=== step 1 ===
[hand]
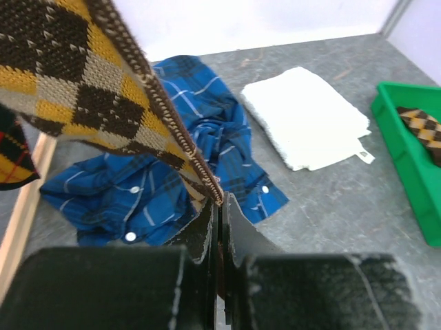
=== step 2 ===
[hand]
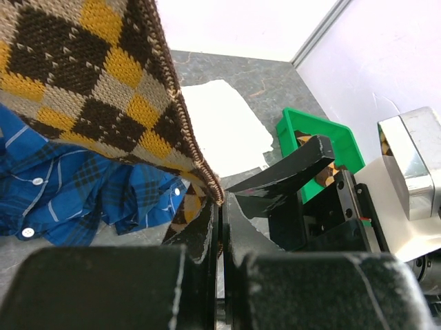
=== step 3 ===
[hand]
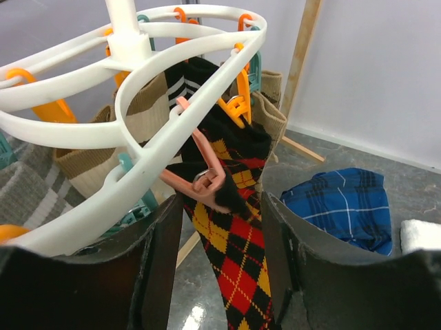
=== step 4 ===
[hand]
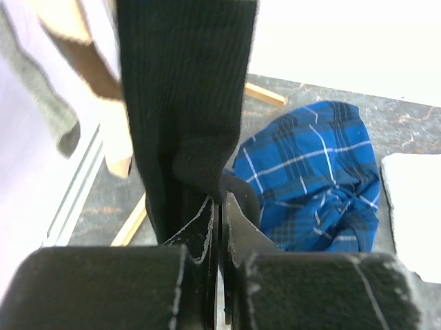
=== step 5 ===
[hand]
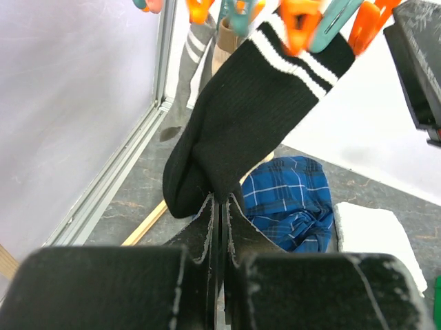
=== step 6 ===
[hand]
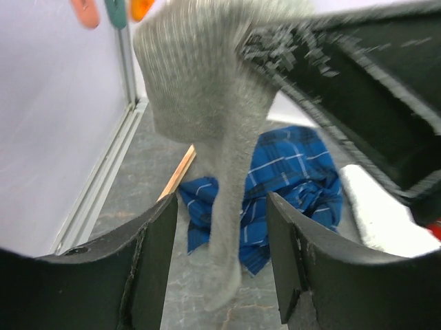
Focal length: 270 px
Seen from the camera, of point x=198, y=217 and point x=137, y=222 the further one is point x=198, y=217.
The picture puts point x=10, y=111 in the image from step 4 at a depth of 15.2 in.
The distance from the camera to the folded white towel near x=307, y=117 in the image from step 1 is 21.5 in.
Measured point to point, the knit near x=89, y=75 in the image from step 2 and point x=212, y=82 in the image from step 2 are 23.7 in apart.
